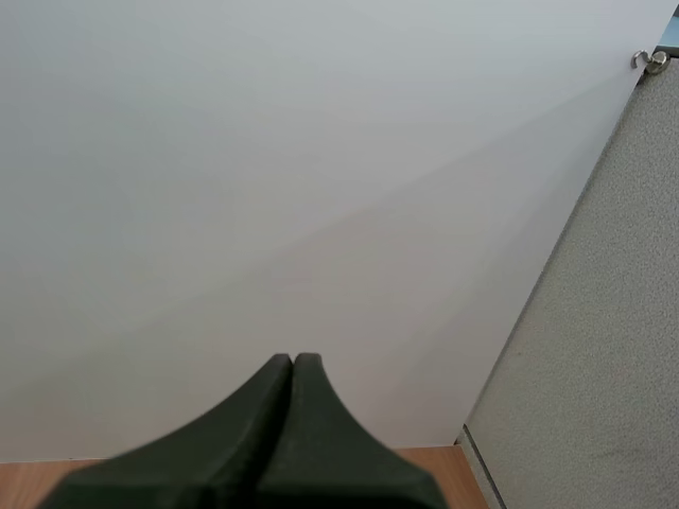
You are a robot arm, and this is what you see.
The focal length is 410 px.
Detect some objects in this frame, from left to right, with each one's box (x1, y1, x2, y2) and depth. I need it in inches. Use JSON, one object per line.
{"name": "white board", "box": [0, 0, 675, 460], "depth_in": 15.9}
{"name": "gray partition panel", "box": [468, 63, 679, 509], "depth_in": 18.9}
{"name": "metal clip", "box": [631, 50, 671, 74], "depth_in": 16.5}

